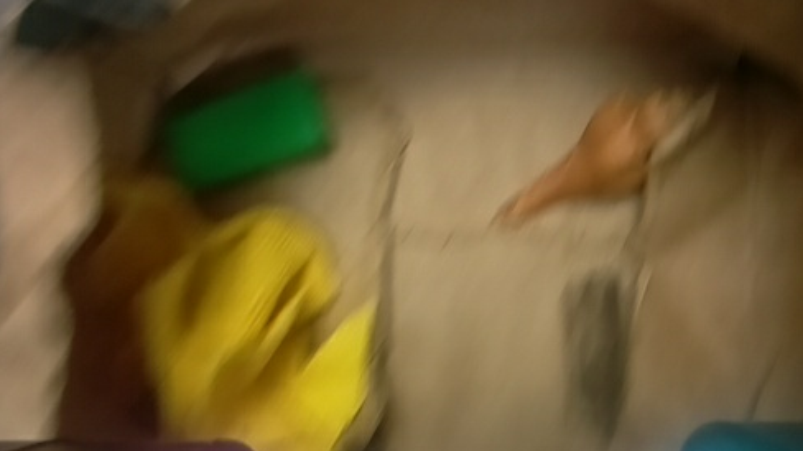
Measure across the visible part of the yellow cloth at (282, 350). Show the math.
Actual size: about 7.9 cm
Endpoints: (142, 317), (367, 371)
Apparent size = sqrt((367 - 142)^2 + (371 - 317)^2) = 231 px
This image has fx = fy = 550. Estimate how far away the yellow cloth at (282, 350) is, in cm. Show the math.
Distance = focal length * actual size / apparent size = 550 * 7.9 / 231 = 18.8 cm
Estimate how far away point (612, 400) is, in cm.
22.7
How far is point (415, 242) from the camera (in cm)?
22.9
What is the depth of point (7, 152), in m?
0.122
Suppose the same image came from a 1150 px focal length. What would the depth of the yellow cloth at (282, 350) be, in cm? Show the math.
Distance = focal length * actual size / apparent size = 1150 * 7.9 / 231 = 39.3 cm
